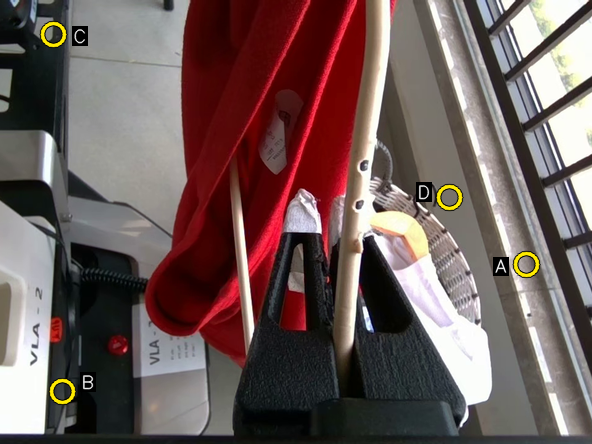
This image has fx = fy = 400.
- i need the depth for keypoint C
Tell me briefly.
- I'd say 0.420 m.
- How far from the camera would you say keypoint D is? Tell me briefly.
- Looks like 0.934 m.
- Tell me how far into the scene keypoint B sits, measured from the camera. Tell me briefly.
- I'd say 0.352 m.
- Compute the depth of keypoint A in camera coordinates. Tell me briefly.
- The depth is 0.793 m.
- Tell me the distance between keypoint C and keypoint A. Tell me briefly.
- Around 0.854 m.
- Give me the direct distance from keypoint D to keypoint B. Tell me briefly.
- I'd say 0.837 m.
